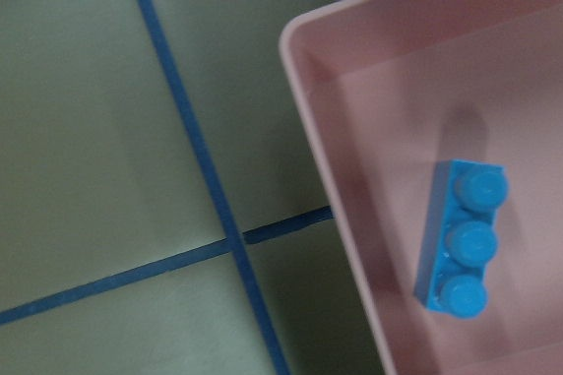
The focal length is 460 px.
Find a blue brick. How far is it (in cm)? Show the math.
Location: (468, 194)
Edges: (448, 312), (474, 163)
Apparent size = sqrt((474 - 448)^2 + (312 - 163)^2) = 151 px
Physical size ≈ 9.6 cm
Distance from the camera = focal length * physical size / apparent size = 460 * 9.6 / 151 = 29.2 cm
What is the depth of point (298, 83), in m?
0.231
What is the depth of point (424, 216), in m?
0.324
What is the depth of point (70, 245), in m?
0.347
